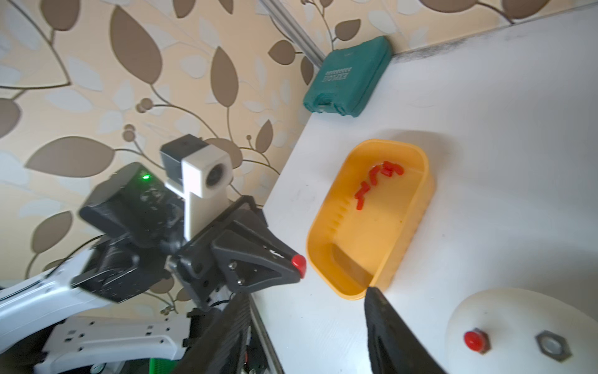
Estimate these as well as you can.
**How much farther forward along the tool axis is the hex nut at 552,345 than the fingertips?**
~17 millimeters

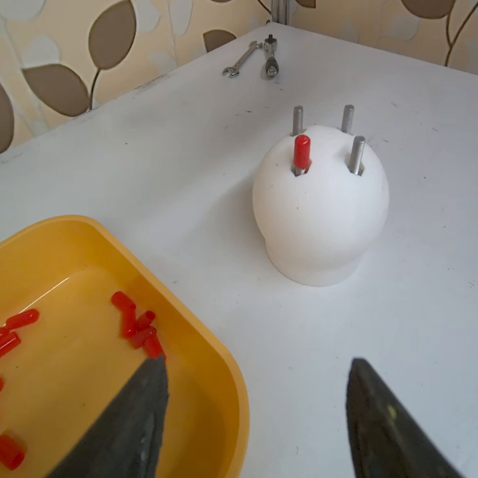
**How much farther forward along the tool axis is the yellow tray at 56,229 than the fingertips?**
~176 millimeters

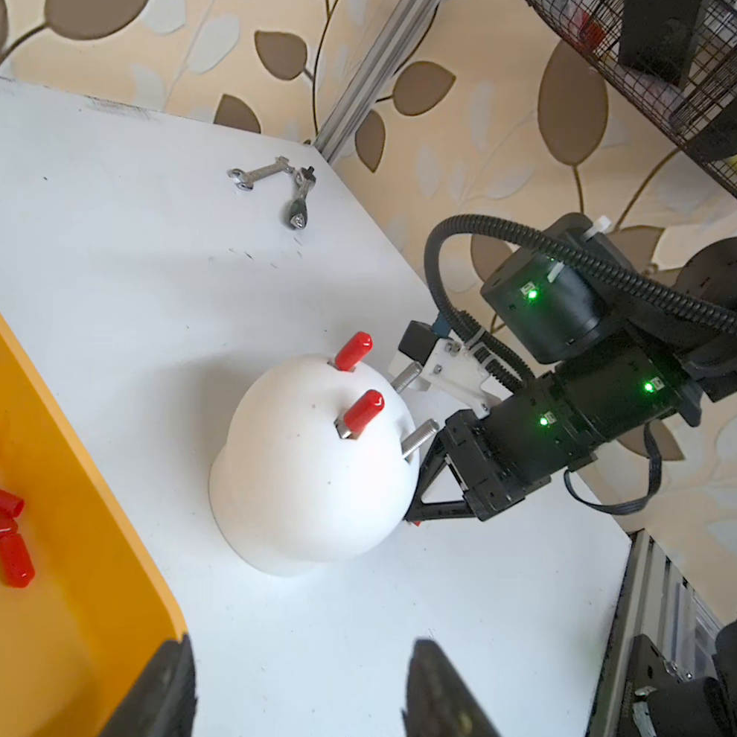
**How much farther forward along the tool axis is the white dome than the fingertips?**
~142 millimeters

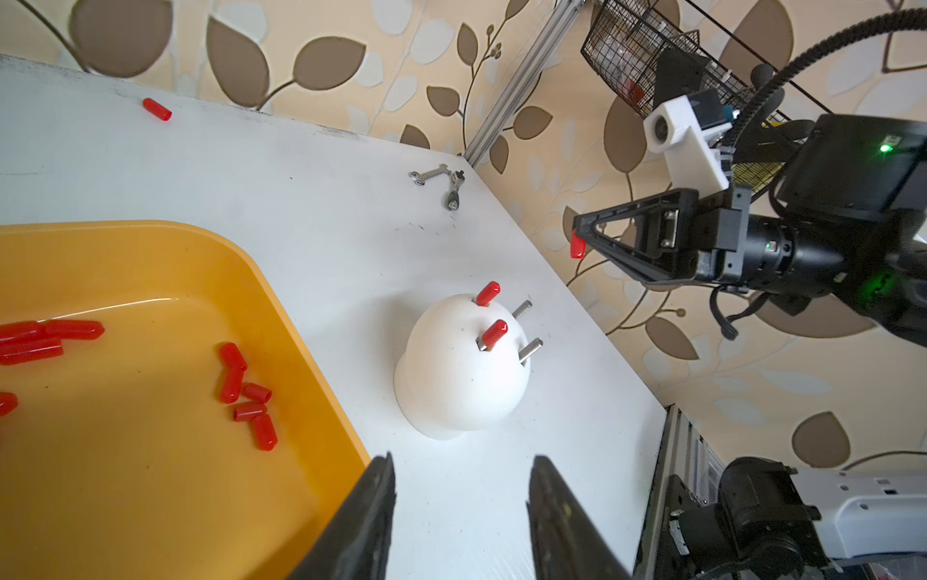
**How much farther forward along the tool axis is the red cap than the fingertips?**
~203 millimeters

